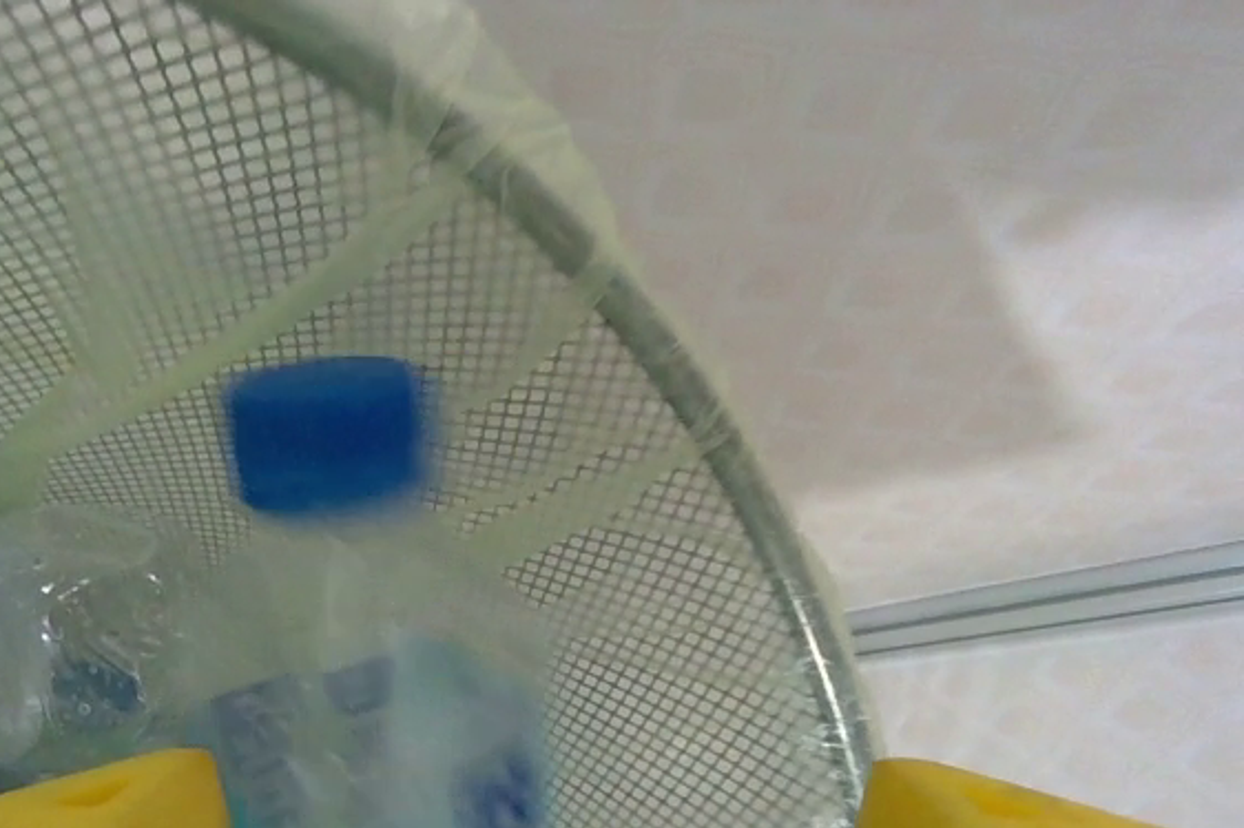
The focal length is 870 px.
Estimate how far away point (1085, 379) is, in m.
0.419
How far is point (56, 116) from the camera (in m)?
0.106
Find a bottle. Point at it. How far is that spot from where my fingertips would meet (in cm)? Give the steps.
Where the fingertips would meet: at (541, 798), depth ≈ 9.5 cm
Bottle: at (12, 640), depth ≈ 18.5 cm
Ahead = object depth - fingertip depth = 18.5 - 9.5 = 9.0 cm
Right of the fingertips ≈ -11.3 cm
Down from the fingertips ≈ -0.5 cm
Total distance = sqrt(ahead^2 + right^2 + down^2) = sqrt(9.0^2 + (-11.3)^2 + (-0.5)^2) = 14.5 cm
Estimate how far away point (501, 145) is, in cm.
12.5
